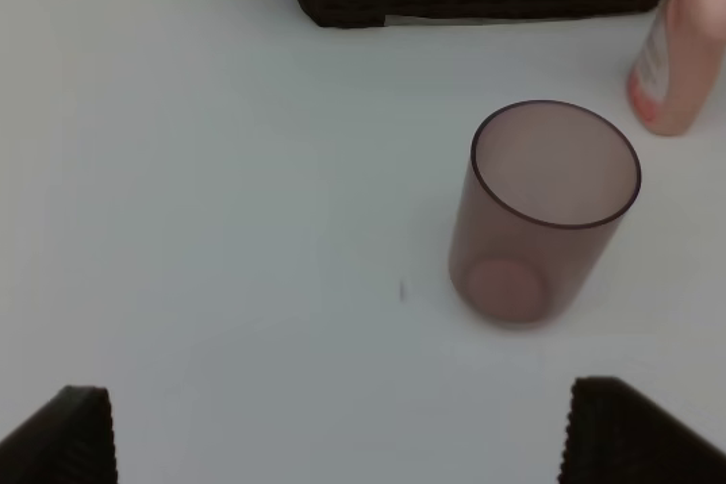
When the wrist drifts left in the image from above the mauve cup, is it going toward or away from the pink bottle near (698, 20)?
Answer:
away from
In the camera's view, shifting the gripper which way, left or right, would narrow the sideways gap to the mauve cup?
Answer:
right
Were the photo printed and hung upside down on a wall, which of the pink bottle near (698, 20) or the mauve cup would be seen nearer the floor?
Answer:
the pink bottle
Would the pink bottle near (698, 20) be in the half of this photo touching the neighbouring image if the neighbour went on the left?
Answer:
no
